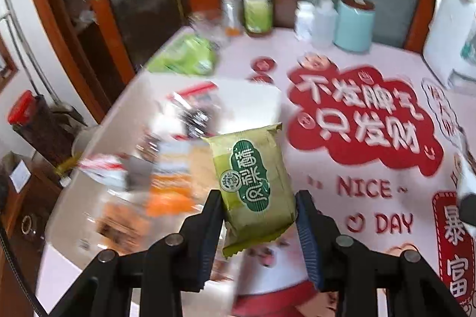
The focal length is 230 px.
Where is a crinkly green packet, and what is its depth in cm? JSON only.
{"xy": [253, 185], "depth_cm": 11.7}
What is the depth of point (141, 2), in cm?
64.9
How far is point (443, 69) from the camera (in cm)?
44.1
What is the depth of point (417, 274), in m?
0.05
